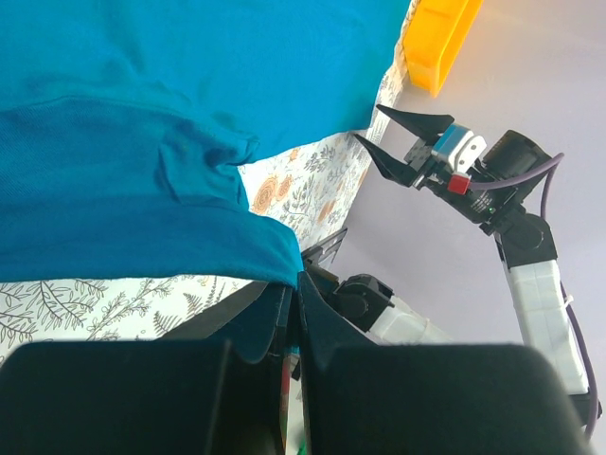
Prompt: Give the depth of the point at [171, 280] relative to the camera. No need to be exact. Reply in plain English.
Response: The distance from the camera to the point at [171, 280] is 10 inches.

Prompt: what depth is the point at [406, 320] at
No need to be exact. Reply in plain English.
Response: From the viewpoint of this photo, the point at [406, 320] is 21 inches away.

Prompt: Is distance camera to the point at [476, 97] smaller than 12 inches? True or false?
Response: False.

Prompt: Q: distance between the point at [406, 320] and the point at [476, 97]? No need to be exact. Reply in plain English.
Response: The distance from the point at [406, 320] to the point at [476, 97] is 19 inches.

